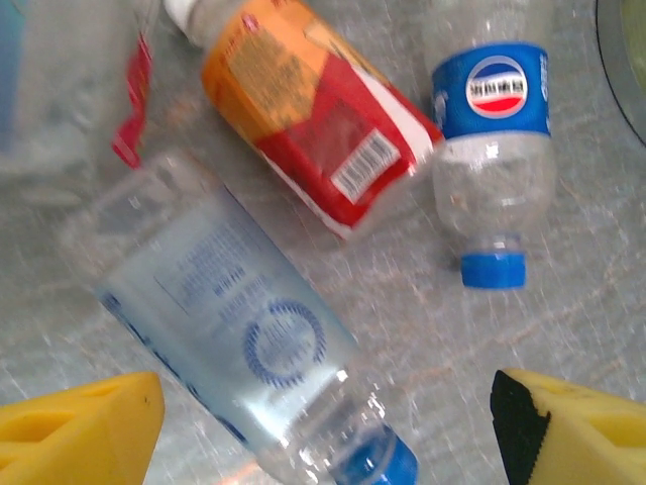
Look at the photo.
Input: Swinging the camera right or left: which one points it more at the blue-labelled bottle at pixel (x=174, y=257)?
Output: left
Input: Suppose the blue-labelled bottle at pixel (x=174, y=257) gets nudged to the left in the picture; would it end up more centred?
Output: no
